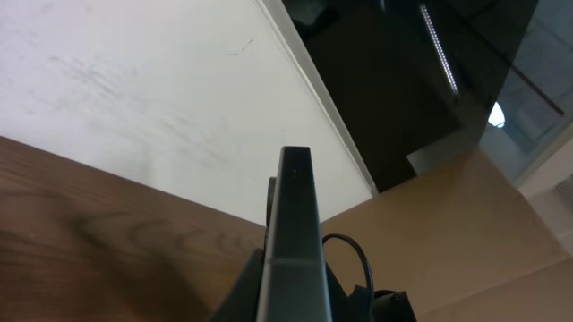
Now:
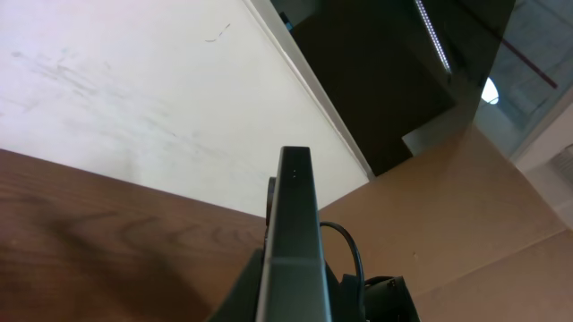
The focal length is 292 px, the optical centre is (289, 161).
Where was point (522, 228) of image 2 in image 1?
[524, 253]
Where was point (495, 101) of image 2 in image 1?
[502, 125]
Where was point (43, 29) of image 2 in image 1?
[81, 36]
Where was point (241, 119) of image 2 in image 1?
[254, 129]
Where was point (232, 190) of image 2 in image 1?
[238, 197]
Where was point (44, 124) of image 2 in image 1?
[69, 124]
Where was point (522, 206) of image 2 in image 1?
[525, 231]
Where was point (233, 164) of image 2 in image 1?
[242, 172]
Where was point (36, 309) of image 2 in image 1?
[49, 300]
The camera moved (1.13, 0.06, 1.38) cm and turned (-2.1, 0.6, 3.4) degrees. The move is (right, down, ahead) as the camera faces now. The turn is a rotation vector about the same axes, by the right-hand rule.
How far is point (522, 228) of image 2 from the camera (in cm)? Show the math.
Match in image 1: (524, 253)
Lens distortion: small
With the camera's turn undone = (524, 253) rotated by (2.1, -0.6, -3.4) degrees = (521, 227)
Parallax in x = 521 - 522 = -1 px, too small to triangulate
Depth: about 84.5 cm
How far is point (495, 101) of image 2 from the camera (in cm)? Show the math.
Match in image 1: (502, 125)
Lens distortion: small
With the camera's turn undone = (502, 125) rotated by (2.1, -0.6, -3.4) degrees = (496, 102)
Parallax in x = 496 - 495 = 1 px, too small to triangulate
Depth: about 302.5 cm
